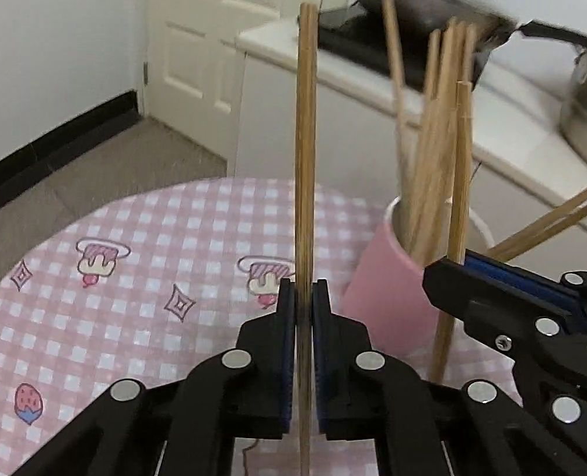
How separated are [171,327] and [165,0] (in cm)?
138.1

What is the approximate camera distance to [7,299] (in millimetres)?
237

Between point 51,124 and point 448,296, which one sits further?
point 51,124

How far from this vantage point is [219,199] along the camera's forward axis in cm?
35.5

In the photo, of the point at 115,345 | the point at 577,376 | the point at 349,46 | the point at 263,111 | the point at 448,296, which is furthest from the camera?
the point at 263,111

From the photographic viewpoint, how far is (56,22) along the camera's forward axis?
98.9cm

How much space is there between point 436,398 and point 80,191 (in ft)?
4.815

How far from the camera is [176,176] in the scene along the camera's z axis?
1376 mm

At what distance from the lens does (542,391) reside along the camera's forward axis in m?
0.063

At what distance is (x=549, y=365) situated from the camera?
6.8cm

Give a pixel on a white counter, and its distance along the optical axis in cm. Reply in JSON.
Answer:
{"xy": [505, 145], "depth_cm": 40.8}

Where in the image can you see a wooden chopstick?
[306,145]

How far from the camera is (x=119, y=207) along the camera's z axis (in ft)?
1.076

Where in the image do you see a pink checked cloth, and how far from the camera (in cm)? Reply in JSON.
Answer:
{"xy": [97, 308], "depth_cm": 25.8}

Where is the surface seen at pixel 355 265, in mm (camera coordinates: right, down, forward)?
(57, 25, 329)

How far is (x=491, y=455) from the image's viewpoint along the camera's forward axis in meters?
0.049

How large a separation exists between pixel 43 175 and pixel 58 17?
0.657 meters

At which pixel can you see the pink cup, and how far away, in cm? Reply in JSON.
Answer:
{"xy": [385, 296], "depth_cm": 22.7}

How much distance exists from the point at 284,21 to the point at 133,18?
44.08 inches

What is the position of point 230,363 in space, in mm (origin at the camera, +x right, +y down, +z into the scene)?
(-15, 30, 81)

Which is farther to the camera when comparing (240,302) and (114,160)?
(114,160)
